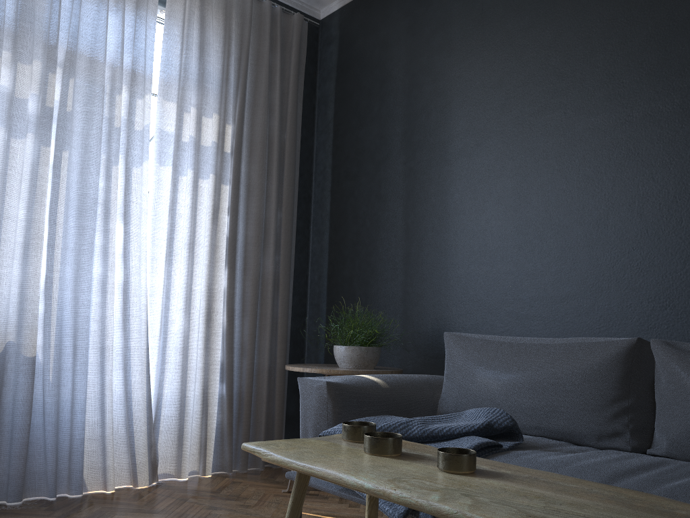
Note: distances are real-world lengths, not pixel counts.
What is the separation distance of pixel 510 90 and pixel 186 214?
70.2 inches

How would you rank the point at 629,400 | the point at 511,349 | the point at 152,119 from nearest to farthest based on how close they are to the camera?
1. the point at 629,400
2. the point at 511,349
3. the point at 152,119

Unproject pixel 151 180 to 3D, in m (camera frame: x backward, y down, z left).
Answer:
(-3.12, -0.46, 1.01)

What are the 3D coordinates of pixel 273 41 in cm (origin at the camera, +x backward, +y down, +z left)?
(-367, -139, 44)

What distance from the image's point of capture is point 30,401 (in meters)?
2.62

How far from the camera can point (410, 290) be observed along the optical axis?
10.7ft

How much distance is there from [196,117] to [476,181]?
1562 mm

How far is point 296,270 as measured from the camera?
389 cm

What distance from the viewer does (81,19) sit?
2.92 meters

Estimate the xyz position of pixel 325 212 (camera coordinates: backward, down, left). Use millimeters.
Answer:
(-3891, -363, 125)

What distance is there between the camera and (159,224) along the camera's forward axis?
10.2 feet

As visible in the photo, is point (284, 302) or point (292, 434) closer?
point (284, 302)

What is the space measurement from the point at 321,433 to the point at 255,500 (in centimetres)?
85

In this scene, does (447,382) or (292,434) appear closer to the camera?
(447,382)

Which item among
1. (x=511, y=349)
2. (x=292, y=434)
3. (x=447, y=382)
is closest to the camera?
(x=511, y=349)

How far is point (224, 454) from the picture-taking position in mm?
3269

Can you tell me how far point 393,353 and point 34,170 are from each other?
2.00 meters

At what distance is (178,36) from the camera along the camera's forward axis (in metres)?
3.27

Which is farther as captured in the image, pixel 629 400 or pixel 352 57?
pixel 352 57

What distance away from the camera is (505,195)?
2.84m

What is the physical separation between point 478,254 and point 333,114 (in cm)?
157

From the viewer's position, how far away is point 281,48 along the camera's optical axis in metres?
3.66

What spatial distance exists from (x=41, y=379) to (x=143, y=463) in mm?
627
